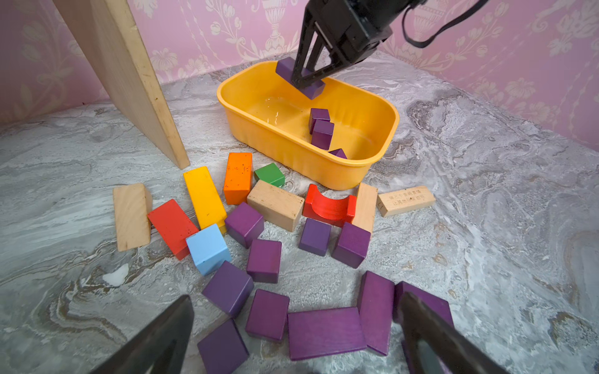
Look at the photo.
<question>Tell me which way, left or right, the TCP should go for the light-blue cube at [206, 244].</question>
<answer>Left.</answer>
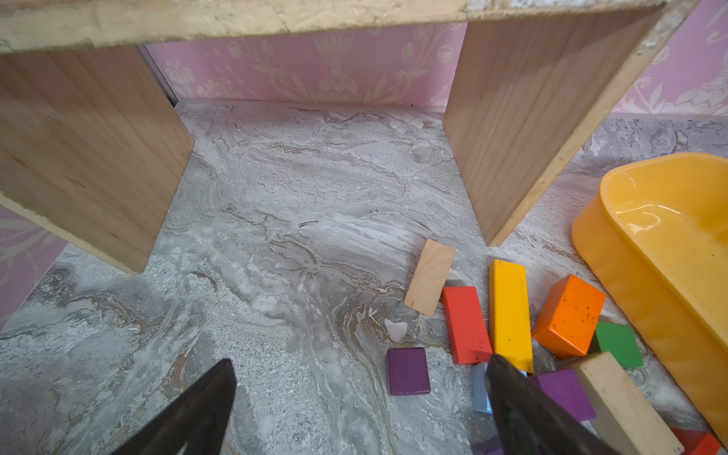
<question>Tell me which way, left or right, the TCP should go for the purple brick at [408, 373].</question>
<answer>Right.</answer>
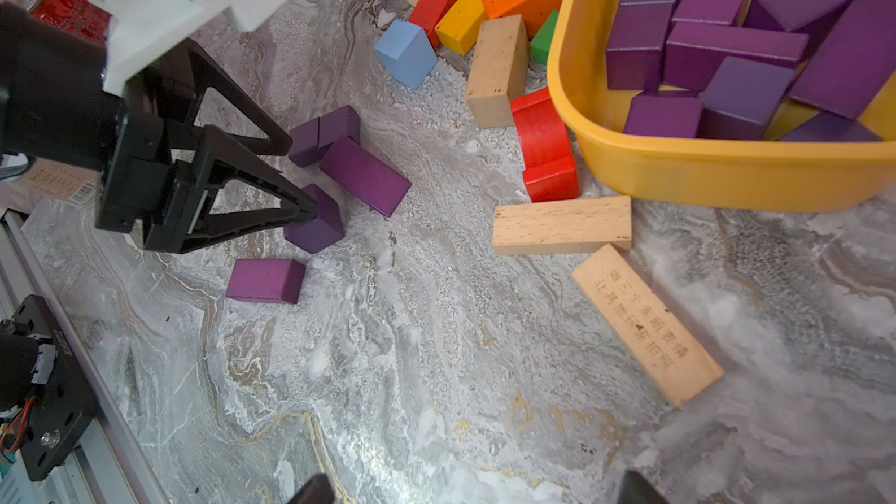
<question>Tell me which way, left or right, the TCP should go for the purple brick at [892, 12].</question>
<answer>Right.</answer>
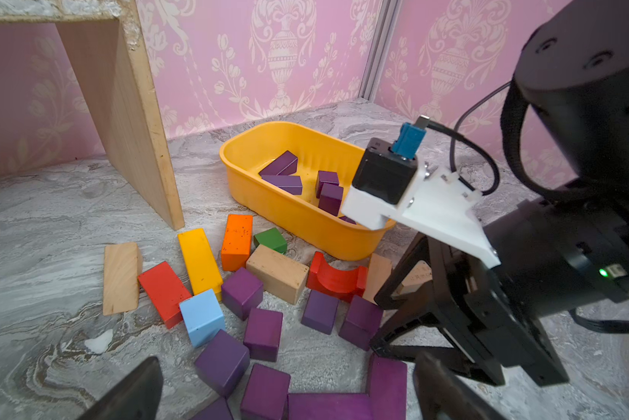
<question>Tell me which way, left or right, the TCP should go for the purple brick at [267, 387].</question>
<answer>Left.</answer>
